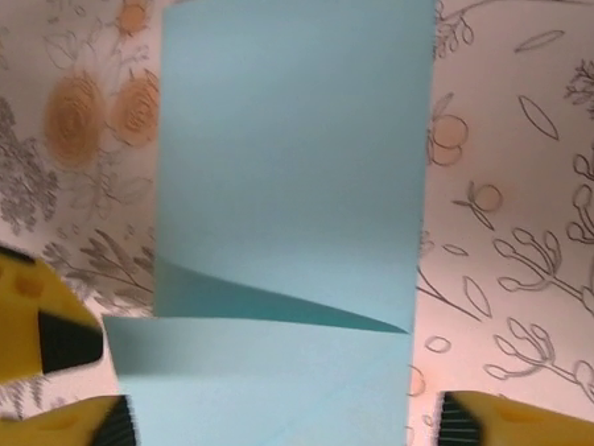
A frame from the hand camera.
The paper at <264, 400> is how far from the camera? [centimeters] Return JSON.

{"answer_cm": 17.1}

In this picture, how far from the camera is the upright rectangle at <291, 143>? [centimeters] Return JSON.

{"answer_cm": 16.4}

If I'm looking through this camera, how far away is the surface at <376, 31>? [centimeters] Return JSON.

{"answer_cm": 14.8}

What's the z-distance of the surface at <442, 334> from the camera? [centimeters] Return JSON.

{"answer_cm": 14.1}

Let me know the depth of the surface at <41, 355>. [centimeters] Return JSON.

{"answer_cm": 16.6}

Q: distance between the paper at <264, 400> and the upright rectangle at <291, 143>? [centimeters] Return JSON.

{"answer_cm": 8.5}

